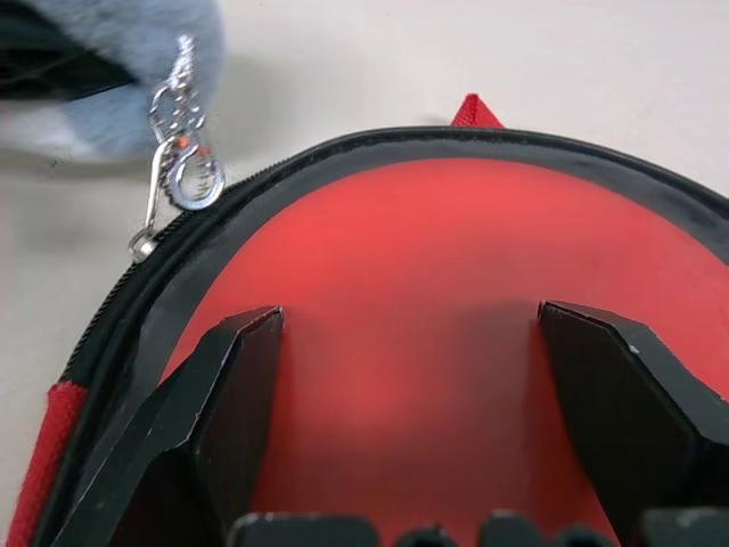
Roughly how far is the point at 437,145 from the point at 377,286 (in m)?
0.05

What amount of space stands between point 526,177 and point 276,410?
9.4 centimetres

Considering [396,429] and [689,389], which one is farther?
[396,429]

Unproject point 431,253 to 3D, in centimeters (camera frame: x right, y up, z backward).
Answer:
(1.9, 0.5, -11.6)

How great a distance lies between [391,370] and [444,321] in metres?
0.02

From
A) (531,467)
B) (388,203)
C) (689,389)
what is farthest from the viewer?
(388,203)

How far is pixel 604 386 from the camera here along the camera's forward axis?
3.00 inches

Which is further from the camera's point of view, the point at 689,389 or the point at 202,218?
the point at 202,218

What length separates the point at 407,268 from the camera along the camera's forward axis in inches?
4.45

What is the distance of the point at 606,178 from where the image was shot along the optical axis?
0.13 meters

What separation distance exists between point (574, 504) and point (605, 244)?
6.8cm

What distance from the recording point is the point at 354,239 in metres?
0.12

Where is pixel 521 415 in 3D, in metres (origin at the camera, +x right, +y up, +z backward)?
(0.034, -0.030, -0.094)

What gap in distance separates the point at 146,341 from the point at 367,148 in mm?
79

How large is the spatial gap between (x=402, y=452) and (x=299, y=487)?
0.02 m

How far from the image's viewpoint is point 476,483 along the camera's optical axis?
0.288 feet

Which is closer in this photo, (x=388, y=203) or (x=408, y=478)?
(x=408, y=478)

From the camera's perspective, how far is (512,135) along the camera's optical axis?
0.460ft

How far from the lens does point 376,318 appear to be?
106mm

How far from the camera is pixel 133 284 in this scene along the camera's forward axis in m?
0.10

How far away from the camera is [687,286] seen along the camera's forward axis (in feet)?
0.37

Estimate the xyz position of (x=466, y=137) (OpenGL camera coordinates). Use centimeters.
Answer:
(3.4, 4.3, -14.0)

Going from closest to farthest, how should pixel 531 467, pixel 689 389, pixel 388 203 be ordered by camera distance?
pixel 689 389
pixel 531 467
pixel 388 203
